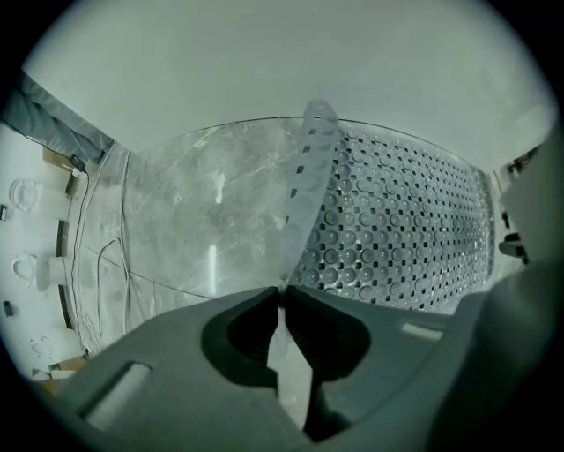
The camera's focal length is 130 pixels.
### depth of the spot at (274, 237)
0.185 m.

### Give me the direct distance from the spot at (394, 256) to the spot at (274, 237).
0.186 m.

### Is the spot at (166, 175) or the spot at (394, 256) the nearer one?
The spot at (394, 256).

